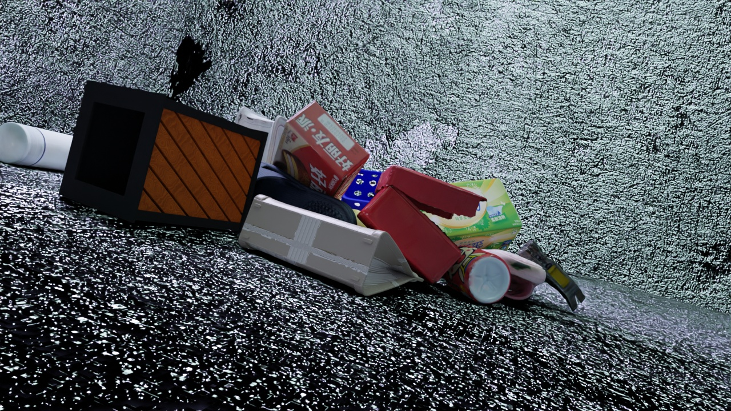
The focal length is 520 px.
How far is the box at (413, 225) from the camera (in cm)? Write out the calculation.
Endpoints: (360, 211), (461, 255)
Physical size ≈ 14.2 cm
Size in pixels = sqrt((461 - 360)^2 + (255 - 211)^2) = 110 px
Depth = focal length * physical size / size in pixels = 520 * 14.2 / 110 = 67.1 cm
